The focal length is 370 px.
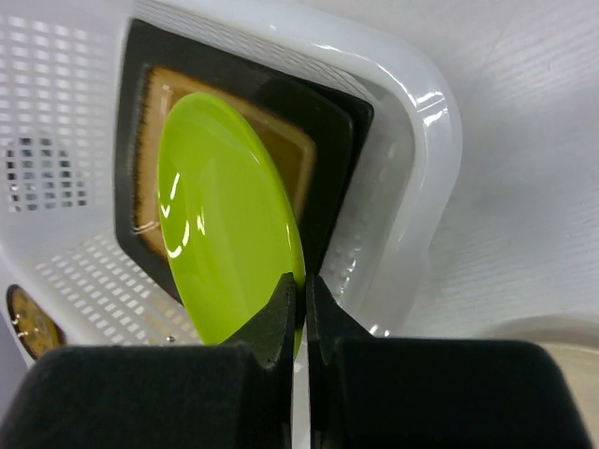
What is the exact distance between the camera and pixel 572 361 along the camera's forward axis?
0.197 meters

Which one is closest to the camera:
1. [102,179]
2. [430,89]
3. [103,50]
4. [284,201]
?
[430,89]

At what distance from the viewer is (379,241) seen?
239mm

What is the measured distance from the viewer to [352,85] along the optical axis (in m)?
0.183

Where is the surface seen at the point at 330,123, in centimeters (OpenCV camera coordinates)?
(1.4, -5.5, 19.4)

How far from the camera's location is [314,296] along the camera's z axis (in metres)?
0.115

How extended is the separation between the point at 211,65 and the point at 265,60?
0.138 ft

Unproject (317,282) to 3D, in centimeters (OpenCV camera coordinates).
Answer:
(0.5, 2.0, 13.1)

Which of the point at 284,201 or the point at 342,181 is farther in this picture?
the point at 342,181

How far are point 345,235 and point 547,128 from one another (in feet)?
0.400

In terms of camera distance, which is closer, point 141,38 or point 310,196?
point 310,196

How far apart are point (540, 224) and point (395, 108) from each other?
0.098 m

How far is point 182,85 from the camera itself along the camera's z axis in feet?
0.806

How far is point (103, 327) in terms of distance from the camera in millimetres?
287

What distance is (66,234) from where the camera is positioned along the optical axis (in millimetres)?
351

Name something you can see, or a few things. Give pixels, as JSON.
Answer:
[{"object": "green plate", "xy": [225, 215]}]

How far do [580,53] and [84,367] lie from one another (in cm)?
21.8

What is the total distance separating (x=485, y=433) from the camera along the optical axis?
0.030 metres
